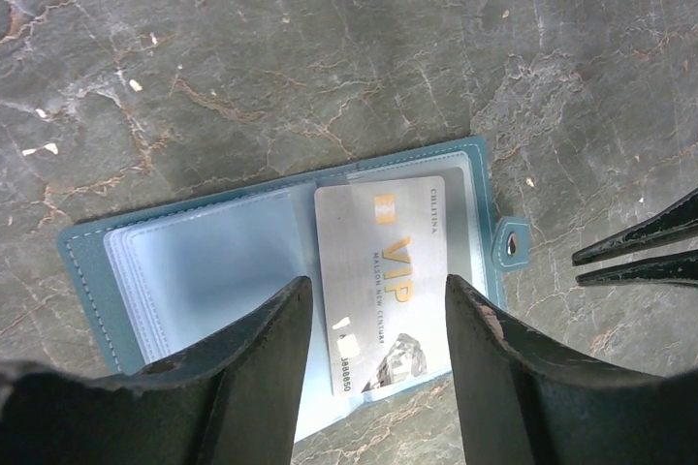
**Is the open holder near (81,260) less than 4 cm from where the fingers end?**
No

